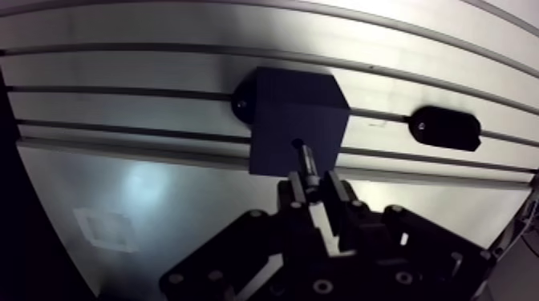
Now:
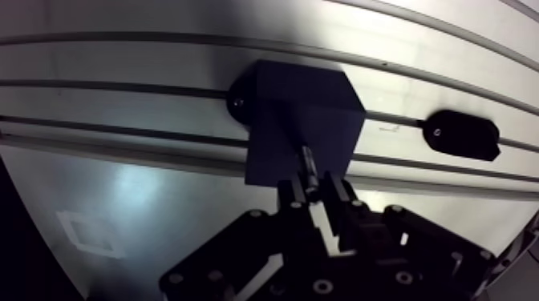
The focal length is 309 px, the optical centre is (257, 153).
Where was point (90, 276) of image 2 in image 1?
[102, 271]
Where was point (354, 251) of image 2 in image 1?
on the gripper
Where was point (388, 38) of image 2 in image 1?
[373, 44]
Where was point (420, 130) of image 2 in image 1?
[406, 125]
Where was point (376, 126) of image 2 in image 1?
[365, 123]
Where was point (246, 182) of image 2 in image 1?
[250, 174]
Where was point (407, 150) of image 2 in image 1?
[394, 143]
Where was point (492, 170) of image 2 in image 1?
[476, 161]
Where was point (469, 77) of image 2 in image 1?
[449, 76]
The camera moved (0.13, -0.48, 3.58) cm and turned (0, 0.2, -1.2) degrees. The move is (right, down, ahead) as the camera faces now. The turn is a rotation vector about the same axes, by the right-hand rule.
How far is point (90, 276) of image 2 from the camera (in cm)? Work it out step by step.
Match in image 1: (102, 271)
Lens distortion: too large to triangulate
Depth by eye: about 47.2 cm
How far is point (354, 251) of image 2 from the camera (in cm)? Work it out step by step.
Match in image 1: it moves with the camera, so can't triangulate
Depth by eye: about 11.3 cm
